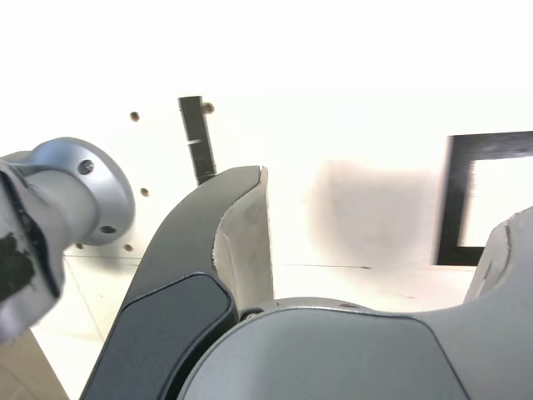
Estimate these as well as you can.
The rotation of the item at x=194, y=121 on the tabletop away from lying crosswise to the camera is 82°.
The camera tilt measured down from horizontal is 62°.
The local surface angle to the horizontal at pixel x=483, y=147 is 0°.
